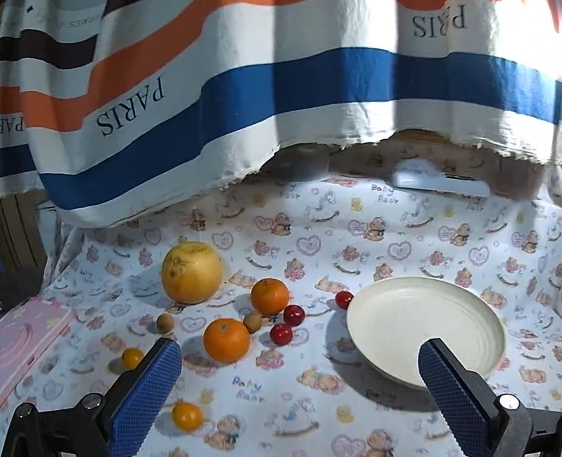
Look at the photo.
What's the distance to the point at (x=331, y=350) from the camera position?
Measured from the camera, the point at (x=331, y=350) is 28.8 centimeters away.

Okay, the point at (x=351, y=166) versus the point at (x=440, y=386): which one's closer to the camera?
Of the point at (x=351, y=166) and the point at (x=440, y=386), the shallower in depth is the point at (x=440, y=386).

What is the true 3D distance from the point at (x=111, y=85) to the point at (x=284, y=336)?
Measured in 3D, the distance from the point at (x=111, y=85) to the point at (x=284, y=336) is 40.9 centimeters.

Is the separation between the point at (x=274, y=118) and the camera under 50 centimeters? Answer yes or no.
Yes

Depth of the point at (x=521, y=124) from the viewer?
Judging by eye, the point at (x=521, y=124) is 22.9 centimeters from the camera.

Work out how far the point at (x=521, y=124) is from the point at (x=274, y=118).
From the point at (x=521, y=124) to the point at (x=274, y=118) it is 29.8 centimeters.

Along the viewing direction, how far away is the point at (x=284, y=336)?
The camera depth at the point at (x=284, y=336) is 29.9 centimeters.

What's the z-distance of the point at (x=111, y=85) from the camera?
The depth of the point at (x=111, y=85) is 31.8 centimeters.

